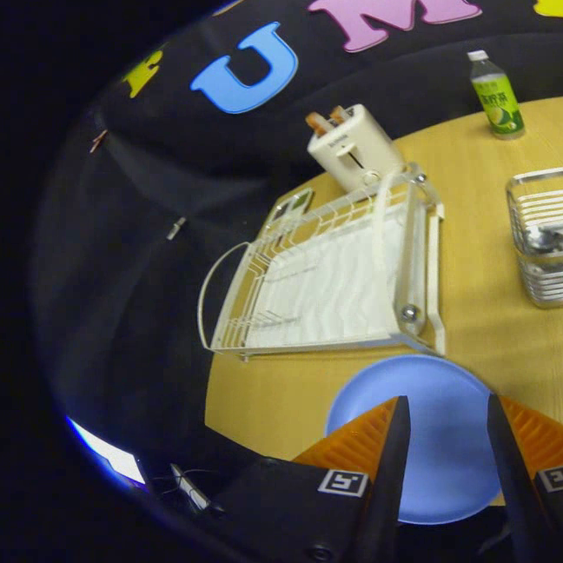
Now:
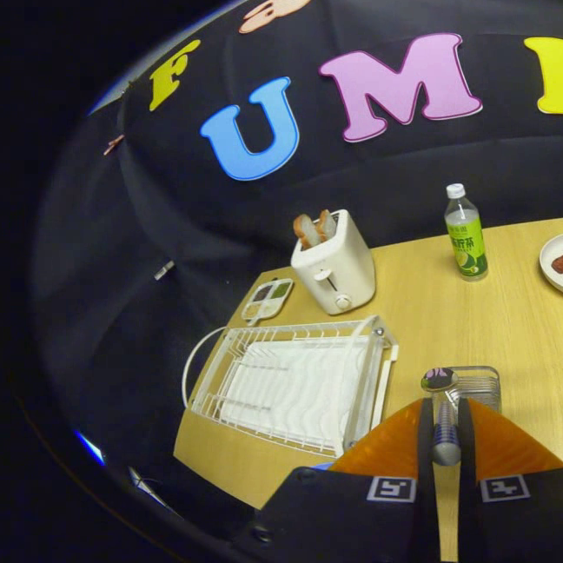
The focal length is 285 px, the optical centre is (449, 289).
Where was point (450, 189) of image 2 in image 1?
[471, 54]
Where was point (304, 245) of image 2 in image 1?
[320, 133]
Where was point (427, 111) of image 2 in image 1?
[427, 18]
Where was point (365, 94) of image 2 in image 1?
[360, 14]
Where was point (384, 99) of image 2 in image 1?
[380, 15]
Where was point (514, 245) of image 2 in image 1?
[546, 113]
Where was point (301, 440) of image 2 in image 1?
[337, 345]
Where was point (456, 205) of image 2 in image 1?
[480, 70]
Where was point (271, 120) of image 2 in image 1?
[265, 55]
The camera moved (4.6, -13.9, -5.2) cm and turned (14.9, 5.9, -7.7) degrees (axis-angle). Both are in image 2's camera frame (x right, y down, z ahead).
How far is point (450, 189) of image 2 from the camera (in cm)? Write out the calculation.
Match in image 1: (471, 54)
Lens distortion: too large to triangulate
Estimated depth ≈ 43.5 cm
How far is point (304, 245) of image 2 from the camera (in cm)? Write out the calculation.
Match in image 1: (320, 133)
Lens distortion: too large to triangulate
Estimated depth ≈ 50.2 cm
